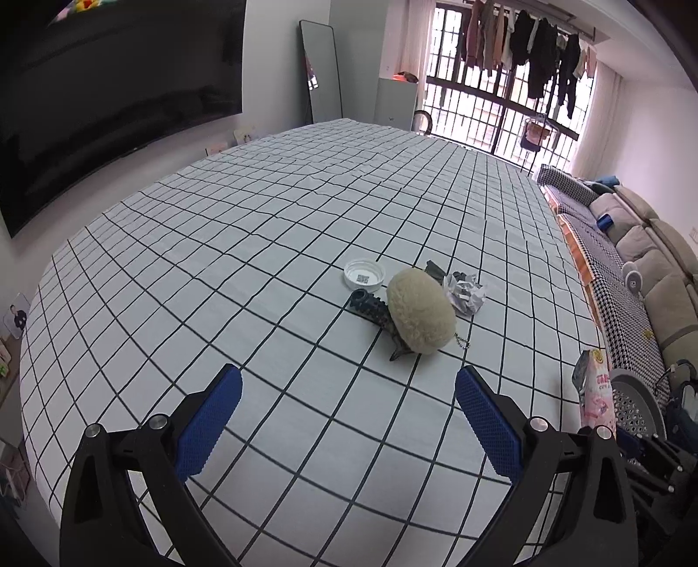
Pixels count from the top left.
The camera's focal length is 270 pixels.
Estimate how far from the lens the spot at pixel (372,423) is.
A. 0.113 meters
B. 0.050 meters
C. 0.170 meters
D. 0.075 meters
C
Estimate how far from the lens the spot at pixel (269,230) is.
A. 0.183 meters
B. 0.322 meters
B
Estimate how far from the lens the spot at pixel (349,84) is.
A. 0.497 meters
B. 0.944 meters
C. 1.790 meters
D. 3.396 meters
C
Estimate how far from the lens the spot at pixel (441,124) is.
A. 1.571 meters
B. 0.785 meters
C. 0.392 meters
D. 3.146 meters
D
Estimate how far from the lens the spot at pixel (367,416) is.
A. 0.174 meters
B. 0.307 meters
A
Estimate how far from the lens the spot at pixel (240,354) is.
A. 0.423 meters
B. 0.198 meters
B
